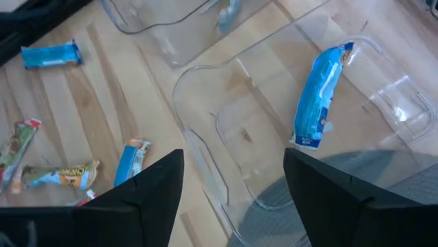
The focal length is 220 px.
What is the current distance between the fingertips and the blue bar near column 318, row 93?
7.2 inches.

